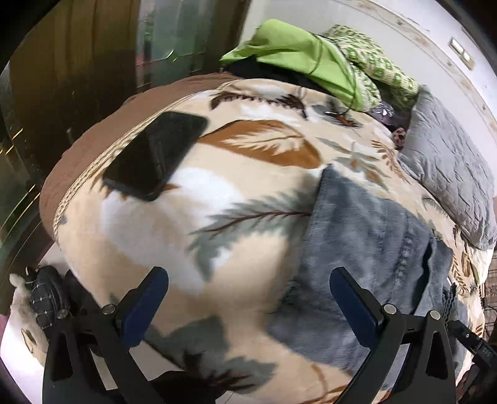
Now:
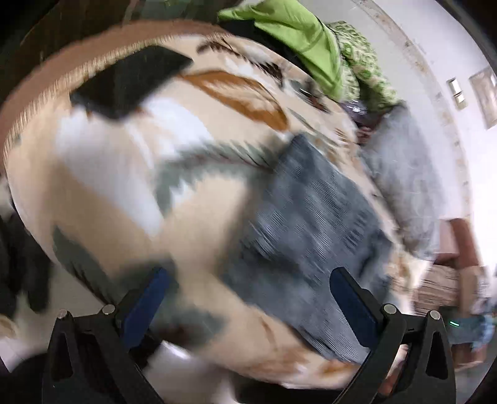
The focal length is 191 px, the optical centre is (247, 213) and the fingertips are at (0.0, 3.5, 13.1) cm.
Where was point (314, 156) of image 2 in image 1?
[347, 189]
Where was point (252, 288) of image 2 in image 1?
[295, 338]
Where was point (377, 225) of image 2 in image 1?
[429, 237]
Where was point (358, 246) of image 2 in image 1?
[408, 272]
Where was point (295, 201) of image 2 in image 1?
[332, 245]
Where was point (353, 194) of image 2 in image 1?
[393, 217]
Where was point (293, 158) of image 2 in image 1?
[324, 199]
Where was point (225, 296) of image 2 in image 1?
[273, 347]
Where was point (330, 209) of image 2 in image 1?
[371, 242]
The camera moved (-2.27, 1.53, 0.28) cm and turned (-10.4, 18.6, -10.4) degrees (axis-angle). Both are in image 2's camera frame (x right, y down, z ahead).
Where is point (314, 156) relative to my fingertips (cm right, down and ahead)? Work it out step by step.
In image 1: (347, 189)
Lens distortion: too large to triangulate
Depth ~ 17.1 cm
Right of the camera ~ 6.5 cm
Down from the camera ~ -5.5 cm
From the fingertips = (right, down, depth) - fingertips = (6.5, -5.5, 17.1) - (0.0, 3.5, 13.1) = (6.5, -9.0, 4.0) cm
If I closed now, would that point be between the fingertips? no
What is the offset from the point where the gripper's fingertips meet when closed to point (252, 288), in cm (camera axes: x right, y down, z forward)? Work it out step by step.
In image 1: (295, 338)
Lens distortion: too large to triangulate
Depth ~ 12.4 cm
Right of the camera ~ 0.3 cm
Down from the camera ~ 5.1 cm
From the fingertips = (right, down, depth) - fingertips = (0.3, 5.1, 12.4) - (0.0, 3.5, 13.1) = (0.3, 1.6, -0.7) cm
If I closed now, would that point be between the fingertips? maybe
